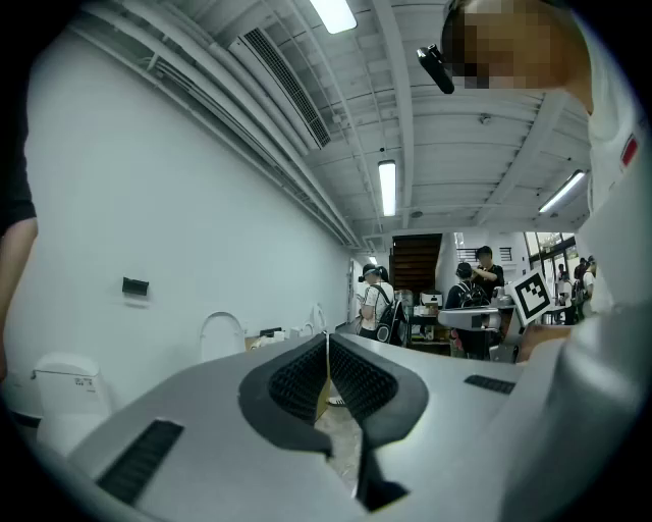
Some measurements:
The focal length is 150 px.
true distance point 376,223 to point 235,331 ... 10.8 ft.
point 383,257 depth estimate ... 15.4 ft.
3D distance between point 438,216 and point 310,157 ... 8.8 ft.
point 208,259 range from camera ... 3.6 ft.
